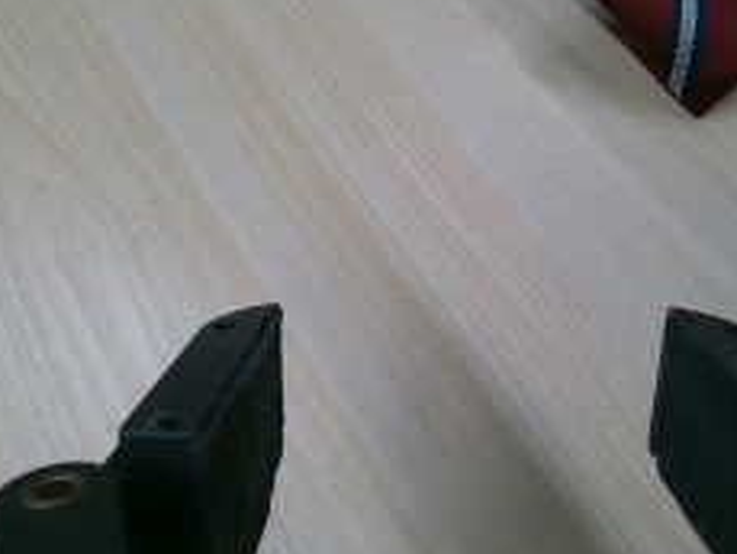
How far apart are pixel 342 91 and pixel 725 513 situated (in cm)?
13.4

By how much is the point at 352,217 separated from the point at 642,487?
8.7cm

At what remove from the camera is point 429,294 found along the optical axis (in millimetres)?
158

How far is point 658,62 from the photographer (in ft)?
0.512

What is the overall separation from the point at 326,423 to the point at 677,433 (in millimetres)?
80

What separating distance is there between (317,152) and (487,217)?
0.046 metres

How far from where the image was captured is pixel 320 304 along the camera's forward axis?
6.39 inches

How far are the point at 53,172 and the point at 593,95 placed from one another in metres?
0.140

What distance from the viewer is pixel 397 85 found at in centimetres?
17.7

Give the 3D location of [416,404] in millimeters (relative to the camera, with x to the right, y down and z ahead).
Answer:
(11, 28, 150)

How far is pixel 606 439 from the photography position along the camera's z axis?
0.460 ft

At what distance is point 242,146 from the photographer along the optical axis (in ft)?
0.591

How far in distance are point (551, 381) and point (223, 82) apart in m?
0.114

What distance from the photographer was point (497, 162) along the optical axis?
165 mm

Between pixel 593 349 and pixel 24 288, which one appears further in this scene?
pixel 24 288

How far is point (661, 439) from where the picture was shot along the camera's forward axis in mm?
99

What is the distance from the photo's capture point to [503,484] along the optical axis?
0.141 metres

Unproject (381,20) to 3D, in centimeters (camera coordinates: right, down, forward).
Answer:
(0.4, -6.7, 18.5)

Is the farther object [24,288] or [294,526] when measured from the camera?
[24,288]

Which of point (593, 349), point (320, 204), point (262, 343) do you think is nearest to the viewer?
point (262, 343)

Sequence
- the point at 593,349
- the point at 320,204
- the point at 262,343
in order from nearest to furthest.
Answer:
the point at 262,343 → the point at 593,349 → the point at 320,204

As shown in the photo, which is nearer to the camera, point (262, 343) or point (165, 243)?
point (262, 343)

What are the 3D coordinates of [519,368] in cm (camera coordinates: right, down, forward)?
(3.3, 2.0, 14.8)
